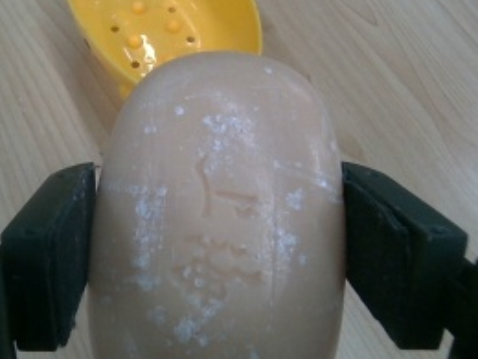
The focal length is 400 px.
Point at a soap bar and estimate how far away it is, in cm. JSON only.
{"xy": [217, 249], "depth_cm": 7.2}
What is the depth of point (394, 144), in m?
0.214
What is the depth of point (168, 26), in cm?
19.5
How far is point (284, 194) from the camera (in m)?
0.076
